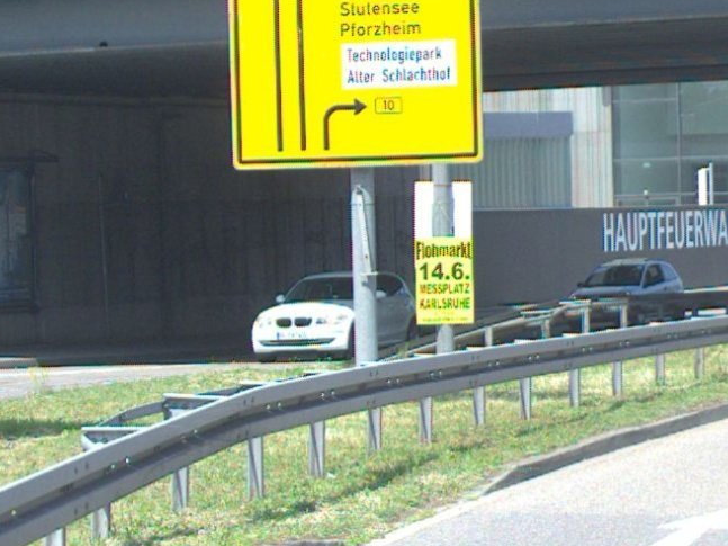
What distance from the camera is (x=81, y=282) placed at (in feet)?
242

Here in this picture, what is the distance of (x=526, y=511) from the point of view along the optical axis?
24.5 metres

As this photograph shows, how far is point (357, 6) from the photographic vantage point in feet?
123

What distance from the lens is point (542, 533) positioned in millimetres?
22294

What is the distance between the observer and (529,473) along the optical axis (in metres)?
27.2

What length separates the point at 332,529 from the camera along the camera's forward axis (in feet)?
68.5

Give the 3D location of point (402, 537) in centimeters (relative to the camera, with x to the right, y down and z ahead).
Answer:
(21, 149, 2184)

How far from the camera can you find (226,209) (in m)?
79.6

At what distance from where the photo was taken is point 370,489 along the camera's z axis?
975 inches

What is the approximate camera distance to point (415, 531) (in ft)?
73.2
